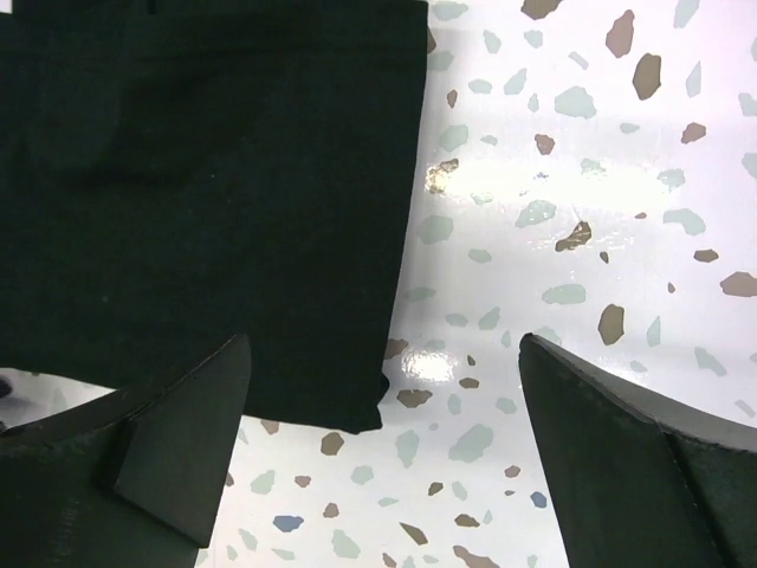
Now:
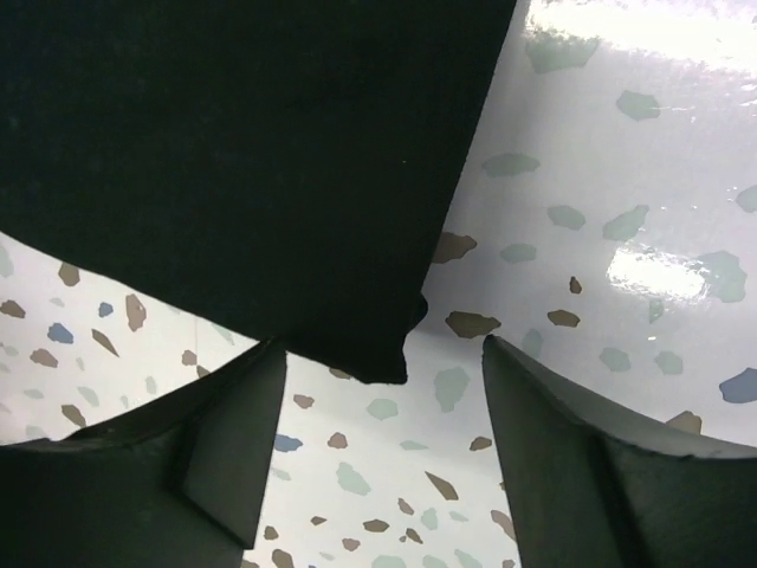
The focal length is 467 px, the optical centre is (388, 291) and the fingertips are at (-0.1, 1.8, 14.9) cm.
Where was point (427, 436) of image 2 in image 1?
[397, 490]
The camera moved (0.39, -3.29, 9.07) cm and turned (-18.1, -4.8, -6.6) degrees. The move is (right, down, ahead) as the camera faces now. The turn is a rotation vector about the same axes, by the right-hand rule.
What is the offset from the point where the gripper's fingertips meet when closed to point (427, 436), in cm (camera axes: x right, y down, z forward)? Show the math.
Match in image 1: (397, 490)
Lens distortion: small
With the camera's turn undone = (397, 490) rotated by (18.1, 4.8, 6.6) degrees = (421, 334)
Parallax in y = 334 - 436 = -102 px
Pixels from centre = 334 - 291 = 43 px
Depth = (focal length * move down - pixels from centre * move ahead) / parallax = (467 * (-3.29) - 43 * 9.07) / (-102) = (-1536.43 - 390.01) / (-102) = -1926.44 / (-102) = 18.9 cm
Right of the camera = (x - centre x) * depth / focal length = (427 - 388) * 18.9 / 467 = 1.6 cm
Down from the camera = (y - centre y) * depth / focal length = (436 - 291) * 18.9 / 467 = 5.9 cm
From the fingertips = (right, down, depth) - fingertips = (1.6, 5.9, 18.9) - (-0.1, 1.8, 14.9) = (1.7, 4.1, 4.0) cm
Is that point where the fingertips would close? no
